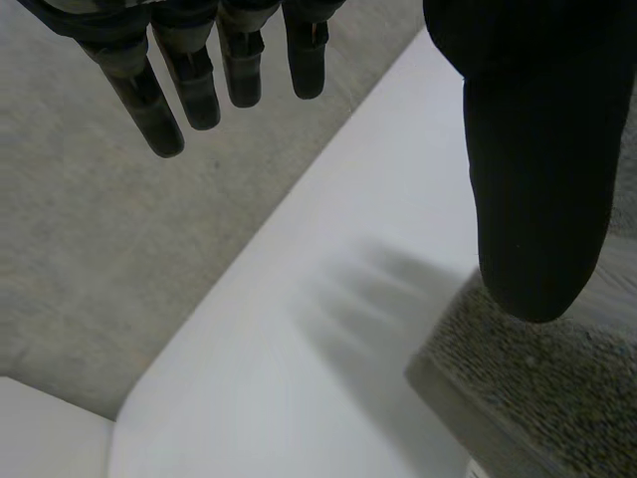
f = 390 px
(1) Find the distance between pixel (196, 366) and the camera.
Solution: 43.5 cm
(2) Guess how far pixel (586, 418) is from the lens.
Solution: 14.9 cm
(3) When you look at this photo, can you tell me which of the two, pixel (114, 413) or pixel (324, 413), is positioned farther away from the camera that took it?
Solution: pixel (114, 413)
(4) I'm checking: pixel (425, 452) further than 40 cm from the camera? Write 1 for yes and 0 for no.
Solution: 0
